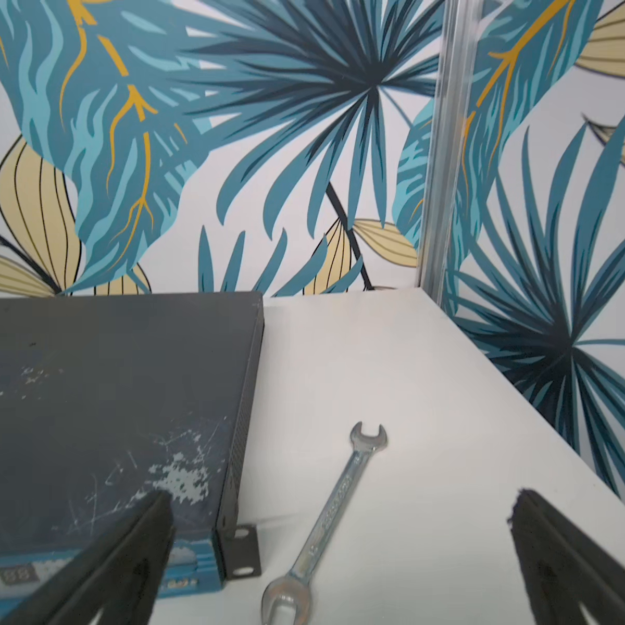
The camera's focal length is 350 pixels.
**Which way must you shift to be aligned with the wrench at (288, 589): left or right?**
left

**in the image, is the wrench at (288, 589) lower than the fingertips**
yes

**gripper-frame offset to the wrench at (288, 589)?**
1.2 inches left; 5.0 inches down; 1.8 inches forward

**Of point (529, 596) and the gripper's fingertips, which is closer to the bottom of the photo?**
point (529, 596)

